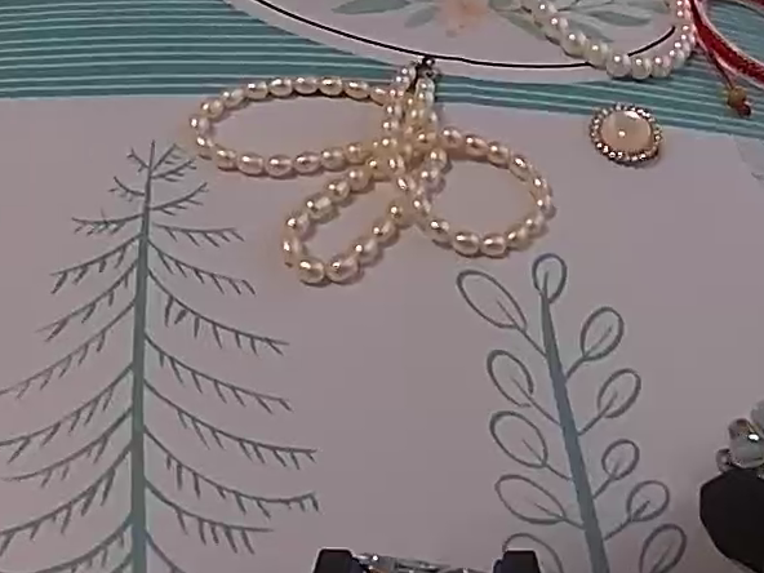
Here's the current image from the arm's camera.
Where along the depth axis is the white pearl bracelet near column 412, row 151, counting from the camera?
18.2 centimeters

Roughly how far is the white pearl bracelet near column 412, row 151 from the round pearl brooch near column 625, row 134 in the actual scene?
6.1 centimeters

